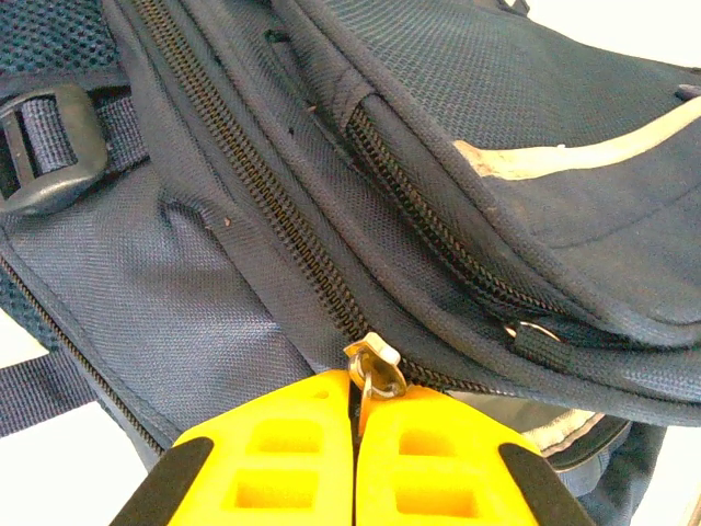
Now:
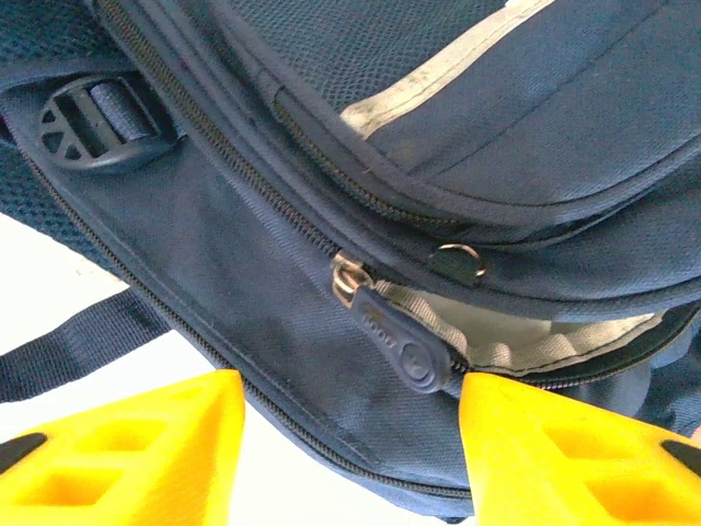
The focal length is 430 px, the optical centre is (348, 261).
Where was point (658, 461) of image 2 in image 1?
on the gripper
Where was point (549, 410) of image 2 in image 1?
on the gripper
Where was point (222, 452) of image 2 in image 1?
on the gripper
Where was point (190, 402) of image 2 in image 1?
on the gripper
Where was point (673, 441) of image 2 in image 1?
on the gripper
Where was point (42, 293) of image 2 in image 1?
out of view
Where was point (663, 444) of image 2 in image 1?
on the gripper
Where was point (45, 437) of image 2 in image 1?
on the gripper
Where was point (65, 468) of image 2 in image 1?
on the gripper
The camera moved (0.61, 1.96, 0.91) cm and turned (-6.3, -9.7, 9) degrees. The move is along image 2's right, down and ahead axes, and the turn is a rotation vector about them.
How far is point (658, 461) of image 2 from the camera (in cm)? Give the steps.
Same point in image 1: it moves with the camera, so can't triangulate
Depth ≈ 5.9 cm
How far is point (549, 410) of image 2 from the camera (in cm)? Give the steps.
Same point in image 1: it moves with the camera, so can't triangulate
Depth ≈ 7.3 cm
